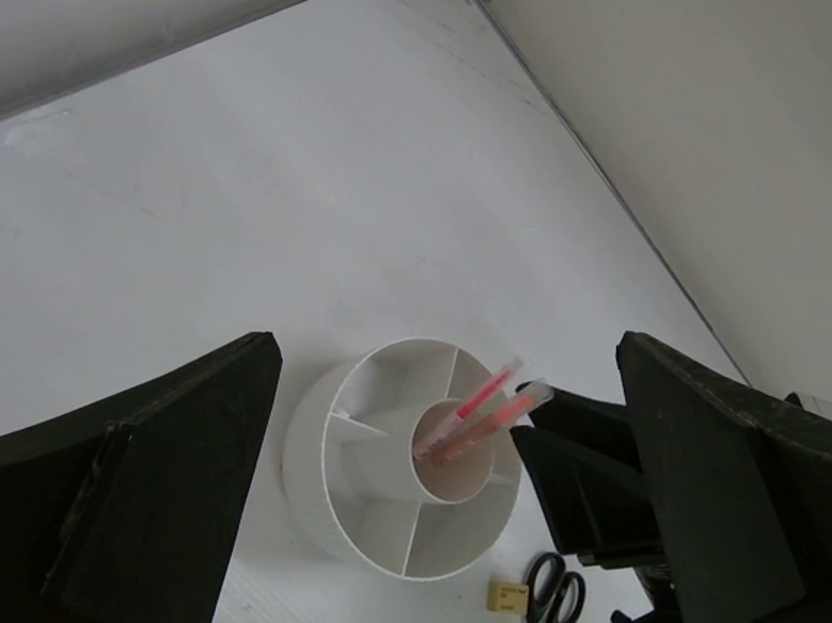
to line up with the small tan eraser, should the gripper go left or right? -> right
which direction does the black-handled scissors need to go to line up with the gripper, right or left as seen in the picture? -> left
